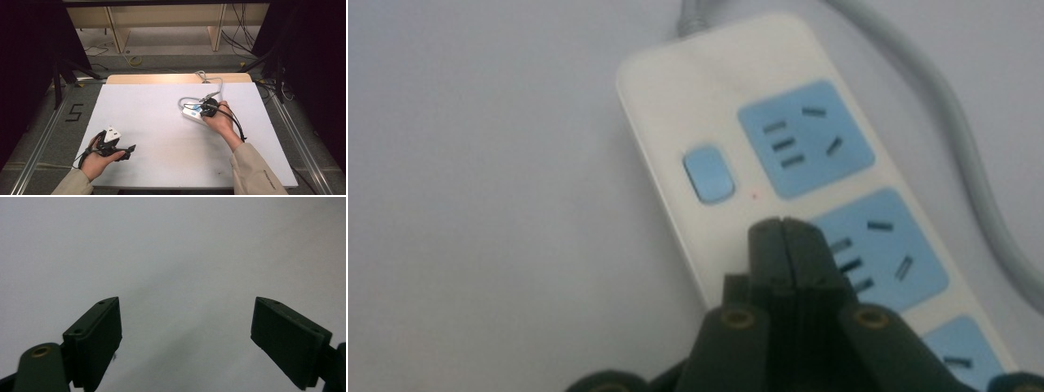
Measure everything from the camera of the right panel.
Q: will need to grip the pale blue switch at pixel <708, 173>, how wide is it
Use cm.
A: To grasp the pale blue switch at pixel <708, 173>, the gripper must open about 1.2 centimeters.
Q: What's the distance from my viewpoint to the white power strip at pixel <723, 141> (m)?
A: From where the picture was taken, the white power strip at pixel <723, 141> is about 0.125 meters away.
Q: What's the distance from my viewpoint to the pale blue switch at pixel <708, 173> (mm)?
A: The pale blue switch at pixel <708, 173> appears at a camera distance of 121 millimeters.
